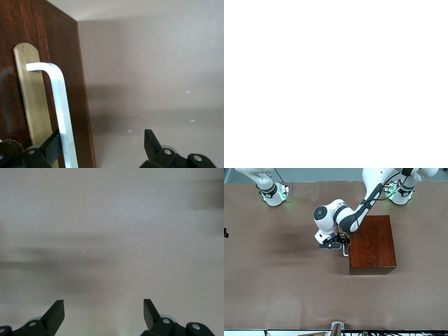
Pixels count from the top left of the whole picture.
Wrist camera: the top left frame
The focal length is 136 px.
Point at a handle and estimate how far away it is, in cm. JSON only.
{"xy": [62, 105], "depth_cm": 13.4}
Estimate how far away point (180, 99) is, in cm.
24.8
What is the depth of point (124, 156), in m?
0.29
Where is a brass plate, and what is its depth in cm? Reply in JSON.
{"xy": [33, 101], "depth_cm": 14.3}
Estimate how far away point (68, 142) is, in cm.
13.7
